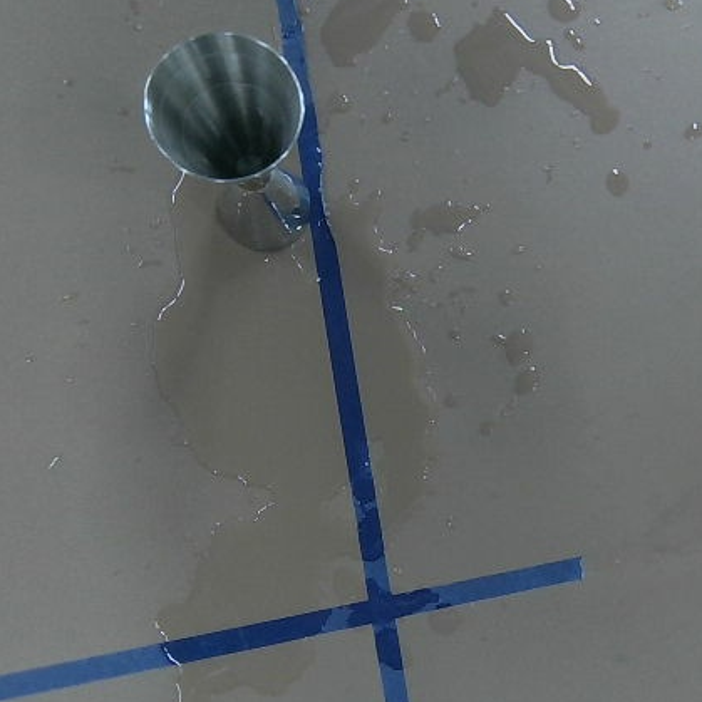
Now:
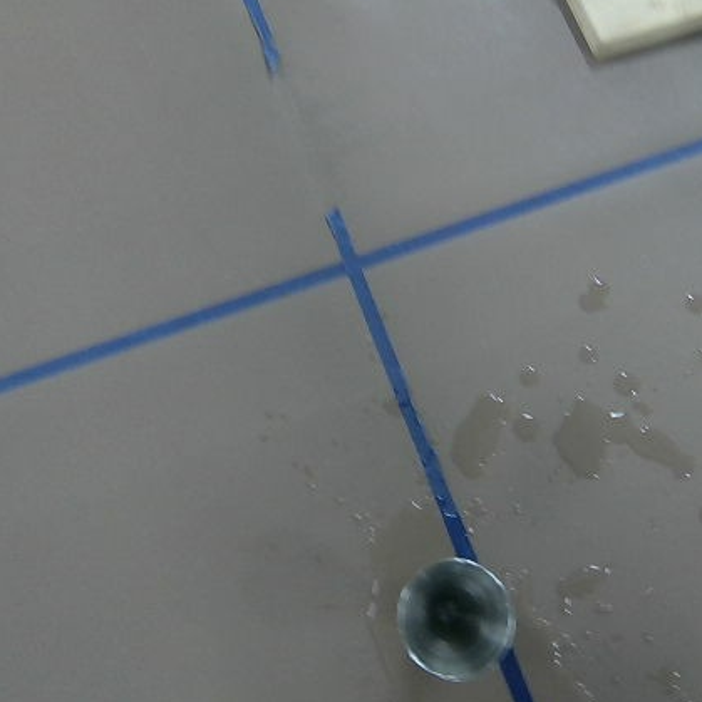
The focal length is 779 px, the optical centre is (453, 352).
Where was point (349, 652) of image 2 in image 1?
[140, 226]
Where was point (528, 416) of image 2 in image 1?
[431, 12]
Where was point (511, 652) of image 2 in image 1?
[337, 272]
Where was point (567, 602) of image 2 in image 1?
[419, 235]
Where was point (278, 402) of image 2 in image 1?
out of view
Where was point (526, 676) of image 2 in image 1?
[350, 304]
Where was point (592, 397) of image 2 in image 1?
[515, 11]
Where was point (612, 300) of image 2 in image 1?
out of view
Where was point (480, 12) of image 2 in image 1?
out of view
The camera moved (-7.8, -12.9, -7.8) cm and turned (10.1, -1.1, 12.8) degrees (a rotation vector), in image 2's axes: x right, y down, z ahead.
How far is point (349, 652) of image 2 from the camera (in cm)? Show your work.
In image 1: (140, 226)
Lens distortion: small
With the camera's turn undone = (140, 226) rotated by (-10.1, 1.1, -12.8) degrees = (154, 433)
Parallax in y = 433 - 652 = -219 px
Pixels from centre = 433 - 352 = 81 px
Depth = (focal length * move down - pixels from centre * move ahead) / parallax = (779 * (-12.9) - 81 * (-7.8)) / (-219) = (-10049.1 - (-631.8)) / (-219) = -9417.3 / (-219) = 43.0 cm
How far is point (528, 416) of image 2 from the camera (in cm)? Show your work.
In image 1: (431, 12)
Lens distortion: small
With the camera's turn undone = (431, 12) rotated by (-10.1, 1.1, -12.8) degrees = (391, 175)
Parallax in y = 175 - 416 = -241 px
Pixels from centre = 175 - 352 = -177 px
Depth = (focal length * move down - pixels from centre * move ahead) / parallax = (779 * (-12.9) - (-177) * (-7.8)) / (-241) = (-10049.1 - 1380.6) / (-241) = -11429.7 / (-241) = 47.4 cm
